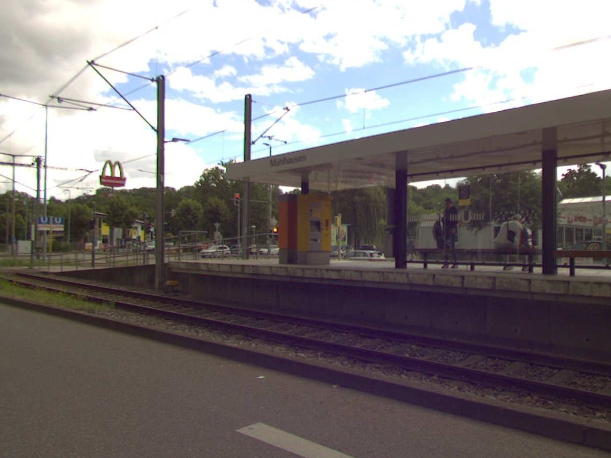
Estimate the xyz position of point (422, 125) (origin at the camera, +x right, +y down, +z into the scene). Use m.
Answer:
(2.21, -1.90, 9.73)

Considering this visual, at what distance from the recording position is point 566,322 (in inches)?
306

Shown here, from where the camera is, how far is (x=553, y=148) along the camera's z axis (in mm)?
9489

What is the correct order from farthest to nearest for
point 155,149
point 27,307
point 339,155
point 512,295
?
1. point 155,149
2. point 27,307
3. point 339,155
4. point 512,295

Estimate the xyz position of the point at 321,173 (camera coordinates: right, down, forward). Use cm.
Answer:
(42, -137, 1330)

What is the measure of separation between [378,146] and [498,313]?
404 cm

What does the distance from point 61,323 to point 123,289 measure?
10780mm

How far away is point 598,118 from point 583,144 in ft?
6.34

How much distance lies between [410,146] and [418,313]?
10.4 ft

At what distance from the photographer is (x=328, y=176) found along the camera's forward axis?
13.8 meters

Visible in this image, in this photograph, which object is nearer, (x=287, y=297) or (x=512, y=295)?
(x=512, y=295)

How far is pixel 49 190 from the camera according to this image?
4290cm

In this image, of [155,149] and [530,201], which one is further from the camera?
[530,201]

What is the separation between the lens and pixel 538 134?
841cm

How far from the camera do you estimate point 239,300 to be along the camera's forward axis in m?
14.9

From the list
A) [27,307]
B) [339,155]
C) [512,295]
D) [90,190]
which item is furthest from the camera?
[90,190]

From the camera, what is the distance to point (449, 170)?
12.4 meters

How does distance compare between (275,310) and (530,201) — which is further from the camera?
(530,201)

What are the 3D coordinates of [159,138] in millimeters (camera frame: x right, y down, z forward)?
(-5032, -3089, 19157)

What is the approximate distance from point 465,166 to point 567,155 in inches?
90.7

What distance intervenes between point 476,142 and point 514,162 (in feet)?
8.27

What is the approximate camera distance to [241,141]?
2101 centimetres

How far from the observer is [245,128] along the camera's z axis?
21127mm
